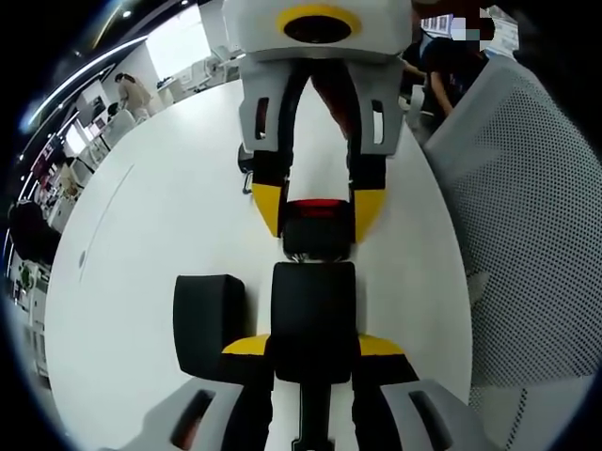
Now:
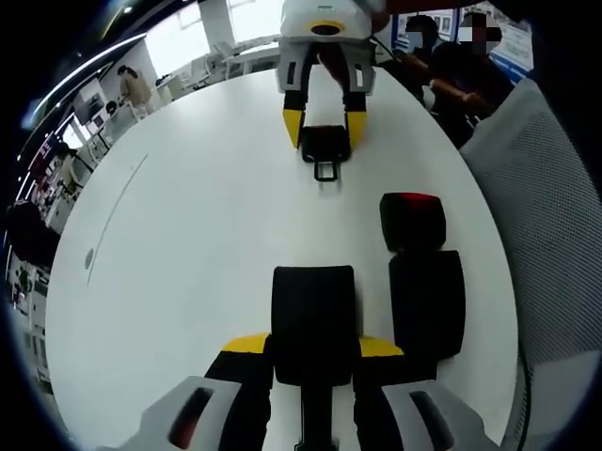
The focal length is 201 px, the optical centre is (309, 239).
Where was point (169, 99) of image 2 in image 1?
[171, 101]
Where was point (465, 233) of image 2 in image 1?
[402, 239]
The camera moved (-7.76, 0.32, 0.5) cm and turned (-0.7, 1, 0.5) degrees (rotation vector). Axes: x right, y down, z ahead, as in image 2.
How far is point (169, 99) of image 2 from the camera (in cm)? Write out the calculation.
Same point in image 1: (171, 101)
Lens distortion: too large to triangulate
Depth ~ 205.5 cm
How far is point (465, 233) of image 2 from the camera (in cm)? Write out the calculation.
Same point in image 1: (402, 239)
Lens distortion: too large to triangulate
Depth ~ 15.7 cm
